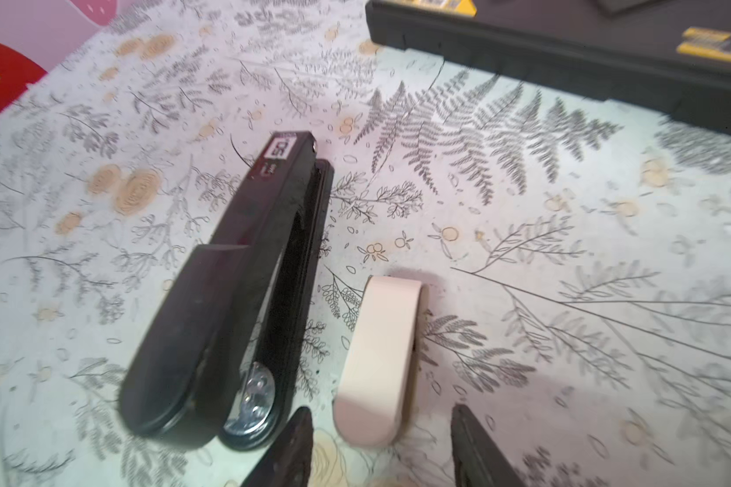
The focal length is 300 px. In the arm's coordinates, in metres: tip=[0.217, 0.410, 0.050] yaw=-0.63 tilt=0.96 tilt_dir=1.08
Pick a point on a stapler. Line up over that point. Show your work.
Stapler: pixel (210, 378)
Going straight down, the gripper lands at: (380, 422)
Error right in the picture: about -0.052 m
Error up in the picture: about 0.013 m
Picture right, in the arm's axes = (cos(yaw), sin(yaw)) = (cos(-0.63), sin(-0.63)) = (0.808, -0.589)
Picture up, in the arm's axes = (-sin(yaw), cos(yaw)) = (0.589, 0.808)
Move = error right * picture right + error up * picture up = -0.052 * (0.808, -0.589) + 0.013 * (0.589, 0.808) = (-0.034, 0.041) m
Goal = tip + move = (0.217, 0.410) + (-0.034, 0.041) = (0.183, 0.451) m
Distance to move = sqrt((-0.034)^2 + 0.041^2) = 0.053 m
Lined up to begin with (within 0.02 m)? 0.053 >= 0.02, so no
